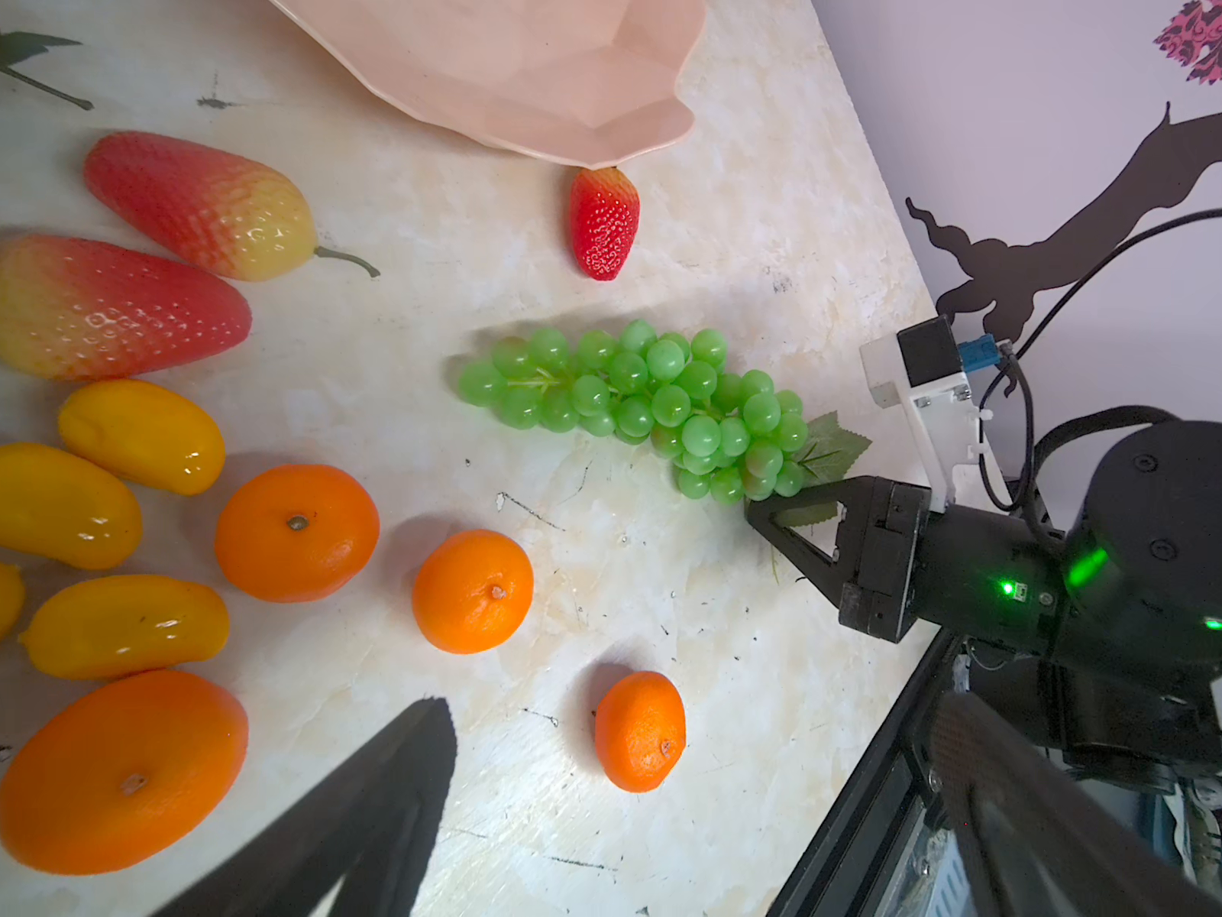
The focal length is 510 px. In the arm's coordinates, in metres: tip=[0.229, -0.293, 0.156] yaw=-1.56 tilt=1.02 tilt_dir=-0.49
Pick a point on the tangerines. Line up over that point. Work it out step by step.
Tangerines: pixel (472, 592)
Spot straight below the gripper: (464, 691)
Offset right in the picture ≈ -0.011 m
Offset up in the picture ≈ 0.032 m
Picture right, in the arm's axes = (cos(yaw), sin(yaw)) = (cos(-1.56), sin(-1.56)) = (0.011, -1.000)
Picture up, in the arm's axes = (-sin(yaw), cos(yaw)) = (1.000, 0.011)
Move = offset right × picture right + offset up × picture up = -0.011 × (0.011, -1.000) + 0.032 × (1.000, 0.011) = (0.032, 0.011) m
Goal = tip + move = (0.229, -0.293) + (0.032, 0.011) = (0.261, -0.282) m
Distance to move = √(0.032² + 0.011²) = 0.034 m
Lined up before moving (within 0.02 m)? 0.034 ≥ 0.02, so no
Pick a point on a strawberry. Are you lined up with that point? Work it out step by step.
Strawberry: pixel (602, 221)
Spot straight below the gripper: (464, 691)
Offset right in the picture ≈ 0.029 m
Offset up in the picture ≈ 0.211 m
Picture right, in the arm's axes = (cos(yaw), sin(yaw)) = (cos(-1.56), sin(-1.56)) = (0.011, -1.000)
Picture up, in the arm's axes = (-sin(yaw), cos(yaw)) = (1.000, 0.011)
Move = offset right × picture right + offset up × picture up = 0.029 × (0.011, -1.000) + 0.211 × (1.000, 0.011) = (0.211, -0.027) m
Goal = tip + move = (0.229, -0.293) + (0.211, -0.027) = (0.440, -0.320) m
Distance to move = √(0.211² + (-0.027)²) = 0.213 m
Lined up (within 0.02 m)? 0.213 ≥ 0.02, so no
